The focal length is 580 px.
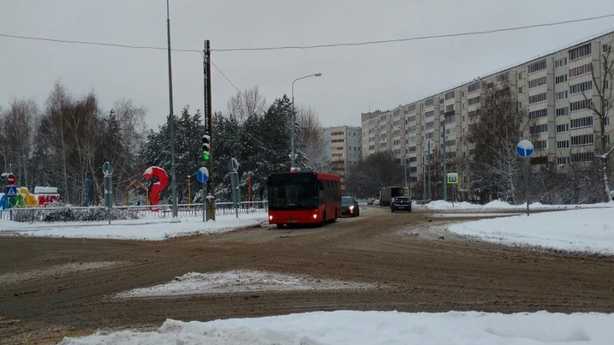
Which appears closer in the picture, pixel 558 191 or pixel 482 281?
pixel 482 281

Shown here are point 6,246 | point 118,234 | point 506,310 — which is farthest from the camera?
point 118,234

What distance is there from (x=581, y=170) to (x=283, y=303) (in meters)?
59.0

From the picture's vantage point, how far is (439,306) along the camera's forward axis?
797 cm

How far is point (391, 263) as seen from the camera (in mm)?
13544

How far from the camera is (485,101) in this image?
222ft

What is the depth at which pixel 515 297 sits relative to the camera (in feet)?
28.5

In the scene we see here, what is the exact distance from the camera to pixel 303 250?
56.6 feet

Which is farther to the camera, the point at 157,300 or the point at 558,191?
the point at 558,191

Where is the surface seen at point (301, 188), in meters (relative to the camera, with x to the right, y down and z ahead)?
(-0.31, 0.85, 29.95)

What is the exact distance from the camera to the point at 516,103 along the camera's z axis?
64774mm

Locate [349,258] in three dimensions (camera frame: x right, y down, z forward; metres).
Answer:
(1.10, 2.21, 14.86)

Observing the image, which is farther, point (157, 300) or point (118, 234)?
point (118, 234)

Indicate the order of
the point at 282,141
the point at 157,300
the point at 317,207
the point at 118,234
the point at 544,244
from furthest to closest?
the point at 282,141
the point at 317,207
the point at 118,234
the point at 544,244
the point at 157,300

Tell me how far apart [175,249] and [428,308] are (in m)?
12.0

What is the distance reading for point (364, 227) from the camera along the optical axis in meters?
29.0

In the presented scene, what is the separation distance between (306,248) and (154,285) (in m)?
7.65

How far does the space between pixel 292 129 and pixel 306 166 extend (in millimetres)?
25395

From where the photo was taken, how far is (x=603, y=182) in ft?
178

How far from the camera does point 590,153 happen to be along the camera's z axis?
69.3m

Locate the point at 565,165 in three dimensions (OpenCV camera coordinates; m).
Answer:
(34.20, -0.90, 76.23)

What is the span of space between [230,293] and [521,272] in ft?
19.5

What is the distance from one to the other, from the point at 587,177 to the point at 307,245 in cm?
4815
